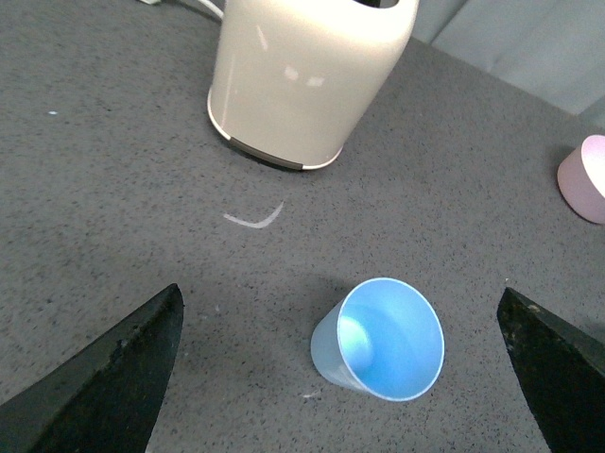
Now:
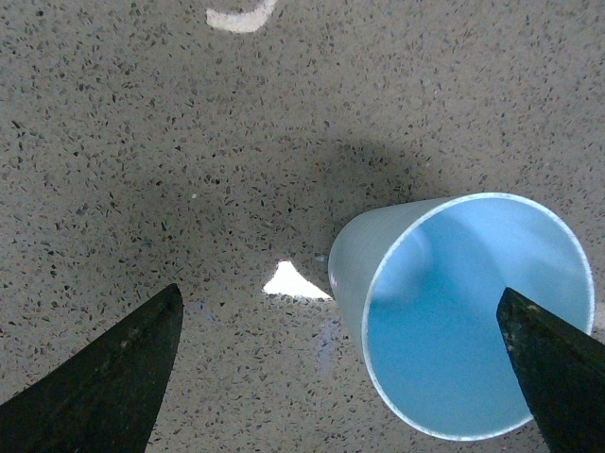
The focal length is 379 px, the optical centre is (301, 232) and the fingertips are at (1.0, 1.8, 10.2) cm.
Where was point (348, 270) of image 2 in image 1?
[323, 340]
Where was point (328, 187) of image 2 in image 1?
[312, 299]
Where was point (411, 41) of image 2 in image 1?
[356, 232]
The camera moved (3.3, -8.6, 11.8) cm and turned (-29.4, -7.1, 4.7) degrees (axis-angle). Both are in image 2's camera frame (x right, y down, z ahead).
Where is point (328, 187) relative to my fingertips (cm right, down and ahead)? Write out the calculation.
In image 1: (312, 299)
Lens distortion: small
With the camera's turn undone = (312, 299) rotated by (29.4, 7.1, -4.7) degrees = (359, 95)
Parallax in y = 95 − 187 = -92 px
Pixels from centre = 95 − 232 = -137 px
Depth = (focal length × move down − pixels from centre × move ahead) / parallax = (379 × (-8.6) − (-137) × 11.8) / (-92) = (-3259.4 − (-1616.6)) / (-92) = -1642.8 / (-92) = 17.9 cm
Right of the camera = (x − centre x) × depth / focal length = (328 − 301) × 17.9 / 379 = 1.3 cm
Down from the camera = (y − centre y) × depth / focal length = (187 − 232) × 17.9 / 379 = -2.1 cm
Offset = (right, down, depth) − fingertips = (1.3, -2.1, 17.9) − (1.0, 1.8, 10.2) = (0.3, -3.9, 7.7) cm
Would closing now pinch that exact spot? no
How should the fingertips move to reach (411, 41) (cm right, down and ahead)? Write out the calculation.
In image 1: (356, 232)
Lens distortion: small
With the camera's turn undone = (356, 232) rotated by (29.4, 7.1, -4.7) degrees = (409, 7)
Parallax in y = 7 − 41 = -34 px
Pixels from centre = 7 − 232 = -225 px
Depth = (focal length × move down − pixels from centre × move ahead) / parallax = (379 × (-8.6) − (-225) × 11.8) / (-34) = (-3259.4 − (-2655)) / (-34) = -604.4 / (-34) = 17.8 cm
Right of the camera ≈ 5.3 cm
Down from the camera ≈ -9.1 cm
Offset = (right, down, depth) − fingertips = (5.3, -9.1, 17.8) − (1.0, 1.8, 10.2) = (4.3, -10.9, 7.6) cm
Would closing now pinch that exact spot? no
